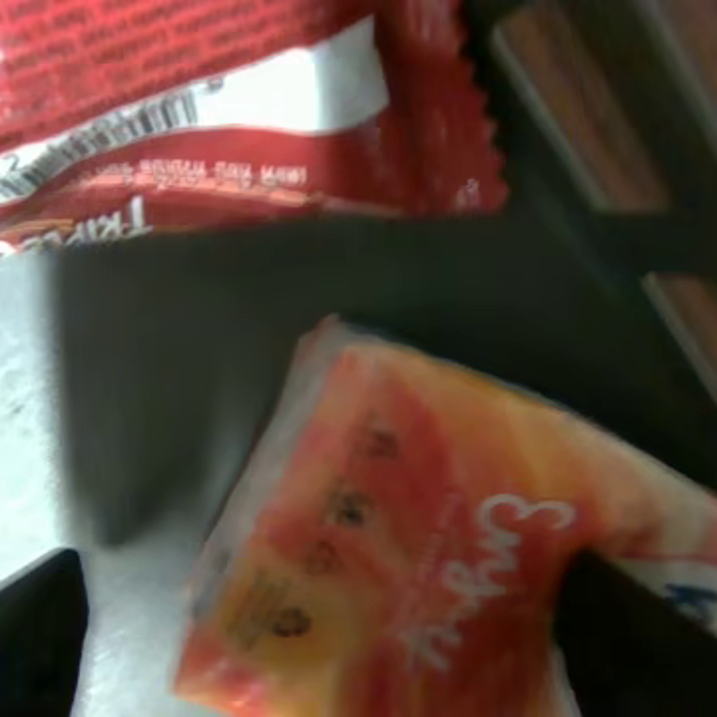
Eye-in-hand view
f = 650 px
Q1. After rotating the image 180 degrees, would the orange packet at (453,520) be shown higher than the red snack packet at (36,120)?
A. yes B. no
A1. A. yes

Q2. If you counted objects on each side of the photo's vertical midline, which side's count, left or right, would include the red snack packet at (36,120)?
A. left B. right
A2. A. left

Q3. If someone pokes the left side of the orange packet at (453,520) from the camera's perspective, does it slide farther or closer with respect to the red snack packet at (36,120)?
A. farther B. closer
A3. A. farther

